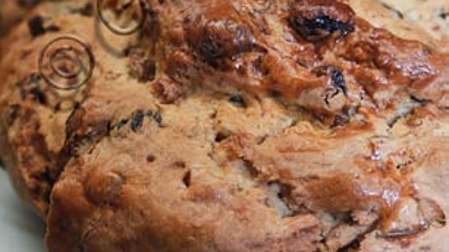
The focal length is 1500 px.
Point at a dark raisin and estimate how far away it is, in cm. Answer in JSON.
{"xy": [320, 18], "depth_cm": 30.8}
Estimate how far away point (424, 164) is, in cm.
29.3
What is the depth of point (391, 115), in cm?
30.0
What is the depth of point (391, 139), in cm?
29.6
